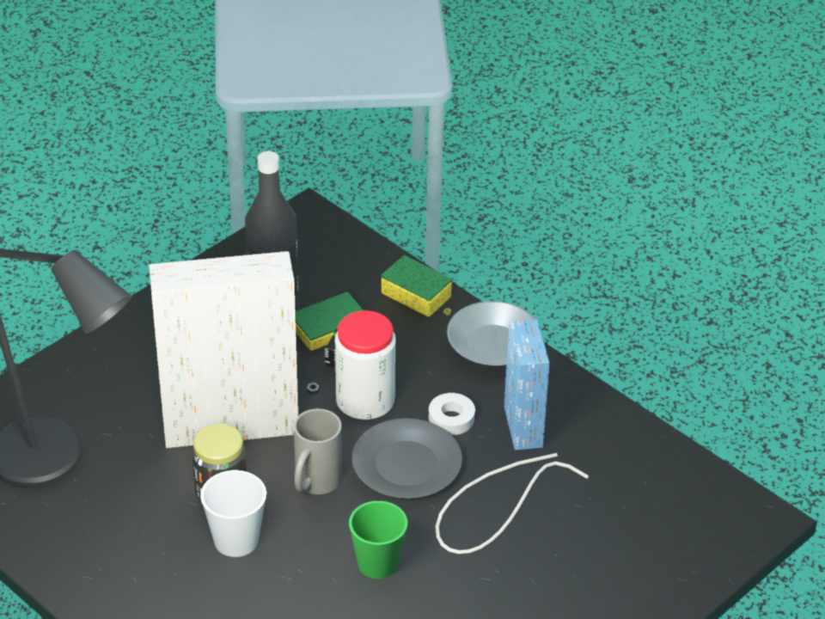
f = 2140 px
From the camera's viewpoint, the closer of the sponge at (416, 285) and pixel (104, 15) is the sponge at (416, 285).
From the camera's viewpoint, the closer of pixel (748, 304) and pixel (17, 468) is pixel (17, 468).
Seen from the camera, the plate at (485, 331) lies at a depth of three hundred twenty-five centimetres.
From the look of it, the box at (526, 384) is two hundred ninety-nine centimetres from the camera.
